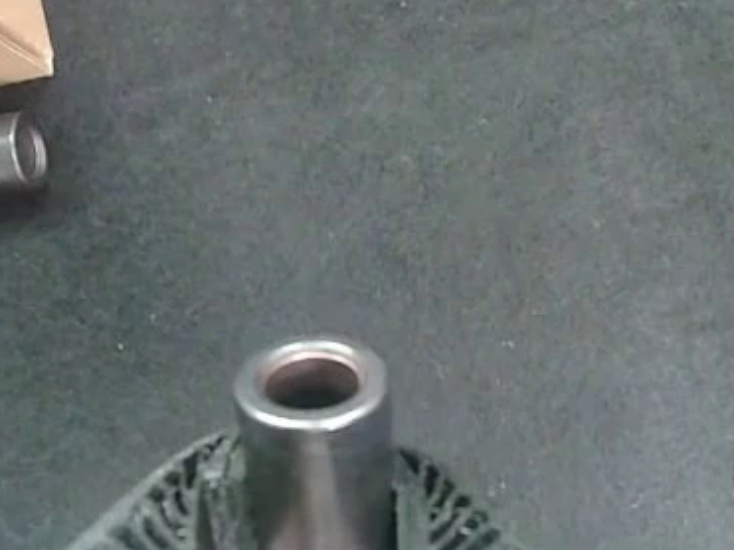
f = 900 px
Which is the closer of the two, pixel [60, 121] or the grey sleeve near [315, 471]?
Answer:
the grey sleeve near [315, 471]
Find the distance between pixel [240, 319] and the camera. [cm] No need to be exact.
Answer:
roughly 21 centimeters
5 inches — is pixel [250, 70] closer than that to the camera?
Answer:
no
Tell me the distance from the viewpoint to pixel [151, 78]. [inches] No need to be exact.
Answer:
roughly 9 inches
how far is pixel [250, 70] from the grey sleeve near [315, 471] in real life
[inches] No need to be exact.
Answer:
roughly 5 inches
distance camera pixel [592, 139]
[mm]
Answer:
roughly 210 millimeters
